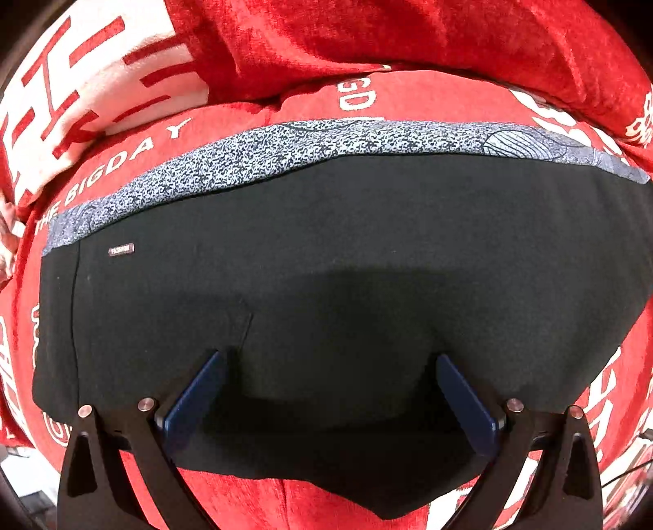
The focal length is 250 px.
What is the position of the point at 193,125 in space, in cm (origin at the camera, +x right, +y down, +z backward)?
(-13.2, -14.8, -18.8)

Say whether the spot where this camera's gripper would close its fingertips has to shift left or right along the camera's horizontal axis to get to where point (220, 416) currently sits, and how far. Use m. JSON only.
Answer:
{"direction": "left", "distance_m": 0.053}

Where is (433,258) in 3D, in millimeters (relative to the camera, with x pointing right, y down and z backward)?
(49, -9, -111)

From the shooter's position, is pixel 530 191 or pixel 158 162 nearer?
pixel 530 191

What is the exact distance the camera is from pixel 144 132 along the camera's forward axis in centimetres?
18.7

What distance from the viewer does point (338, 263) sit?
115 mm

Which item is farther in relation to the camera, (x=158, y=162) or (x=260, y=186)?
(x=158, y=162)

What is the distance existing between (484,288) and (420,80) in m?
0.205

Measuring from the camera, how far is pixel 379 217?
118 millimetres

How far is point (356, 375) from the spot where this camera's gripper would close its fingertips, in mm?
30

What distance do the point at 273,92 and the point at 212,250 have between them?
19.4 centimetres

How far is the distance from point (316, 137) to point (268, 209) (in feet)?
0.171

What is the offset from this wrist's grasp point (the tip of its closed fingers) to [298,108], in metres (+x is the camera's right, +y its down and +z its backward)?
(-0.028, -0.190, -0.062)

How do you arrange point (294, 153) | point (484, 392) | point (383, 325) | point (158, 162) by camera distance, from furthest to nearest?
point (158, 162)
point (294, 153)
point (383, 325)
point (484, 392)

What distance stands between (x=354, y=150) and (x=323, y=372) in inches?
4.53

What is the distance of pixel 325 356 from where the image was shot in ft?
0.351

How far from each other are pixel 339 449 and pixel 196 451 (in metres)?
0.077

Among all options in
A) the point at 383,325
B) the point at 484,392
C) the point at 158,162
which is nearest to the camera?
the point at 484,392

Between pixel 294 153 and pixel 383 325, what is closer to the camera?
pixel 383 325

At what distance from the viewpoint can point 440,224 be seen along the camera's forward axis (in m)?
0.114

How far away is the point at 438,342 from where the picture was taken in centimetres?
10.3

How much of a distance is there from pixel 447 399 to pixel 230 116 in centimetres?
27.8

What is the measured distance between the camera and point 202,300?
115mm

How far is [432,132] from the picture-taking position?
0.121 m

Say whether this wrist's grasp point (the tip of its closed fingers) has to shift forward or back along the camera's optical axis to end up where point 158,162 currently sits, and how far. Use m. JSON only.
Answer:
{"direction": "forward", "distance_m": 0.043}

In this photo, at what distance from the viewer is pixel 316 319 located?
0.110m

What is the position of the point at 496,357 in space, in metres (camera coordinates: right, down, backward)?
(0.082, 0.040, -0.100)
